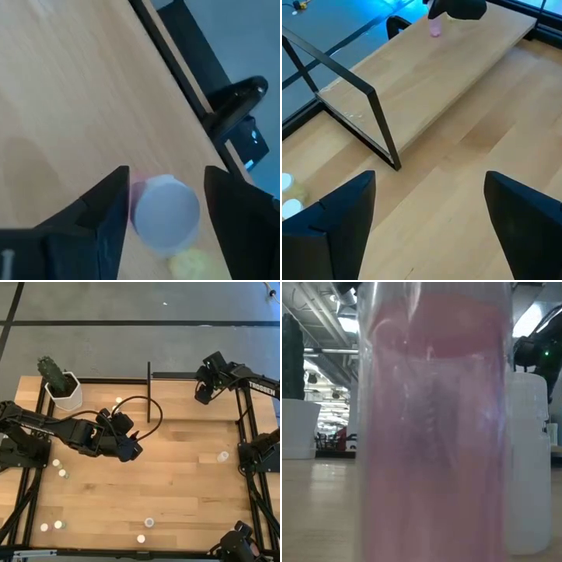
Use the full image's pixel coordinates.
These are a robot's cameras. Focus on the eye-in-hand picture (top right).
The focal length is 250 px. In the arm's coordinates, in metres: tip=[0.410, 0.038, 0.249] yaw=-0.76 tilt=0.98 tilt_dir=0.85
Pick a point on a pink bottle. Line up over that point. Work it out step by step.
Pink bottle: pixel (435, 29)
Spot straight below the gripper: (424, 276)
Offset right in the image ≈ 0.035 m
Offset up in the image ≈ 0.414 m
Image right, in the arm's axes = (cos(yaw), sin(yaw)) = (cos(-0.76), sin(-0.76)) = (0.725, -0.689)
Image up, in the arm's axes = (-sin(yaw), cos(yaw)) = (0.689, 0.725)
Move = offset right * image right + offset up * image up = 0.035 * (0.725, -0.689) + 0.414 * (0.689, 0.725) = (0.311, 0.276) m
Goal = tip + move = (0.410, 0.038) + (0.311, 0.276) = (0.721, 0.314) m
Distance to move = sqrt(0.311^2 + 0.276^2) = 0.416 m
Already lined up (within 0.02 m)? 0.416 >= 0.02, so no
